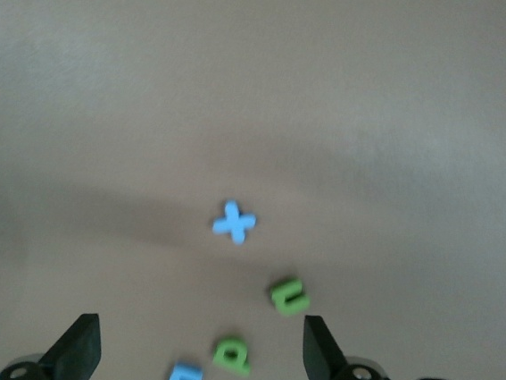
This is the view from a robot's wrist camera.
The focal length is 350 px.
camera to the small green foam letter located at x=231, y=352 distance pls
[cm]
around 27.6 centimetres

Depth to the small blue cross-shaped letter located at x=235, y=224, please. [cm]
around 24.5 centimetres

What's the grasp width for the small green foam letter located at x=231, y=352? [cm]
around 2.5 centimetres

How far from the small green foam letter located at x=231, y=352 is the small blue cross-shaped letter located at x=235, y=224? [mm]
around 108 millimetres

